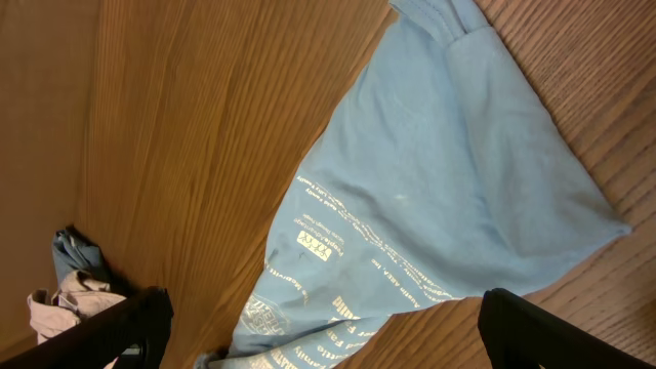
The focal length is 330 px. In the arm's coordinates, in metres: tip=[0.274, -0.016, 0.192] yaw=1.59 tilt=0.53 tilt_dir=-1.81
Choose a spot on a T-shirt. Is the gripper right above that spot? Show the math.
T-shirt: at (429, 185)
Spot straight below the gripper: (453, 162)
Error right in the image ≈ -0.016 m
Error up in the image ≈ -0.021 m
Image right, in the arm's axes = (cos(yaw), sin(yaw)) = (cos(1.59), sin(1.59)) = (-0.019, 1.000)
Image up, in the arm's axes = (-sin(yaw), cos(yaw)) = (-1.000, -0.019)
Move = error right × image right + error up × image up = -0.016 × (-0.019, 1.000) + (-0.021) × (-1.000, -0.019) = (0.021, -0.016) m
Goal = tip + move = (0.274, -0.016) + (0.021, -0.016) = (0.295, -0.032) m
Length of the move = √(0.021² + (-0.016)²) = 0.026 m
Lined up (within 0.02 m)? 0.026 ≥ 0.02, so no
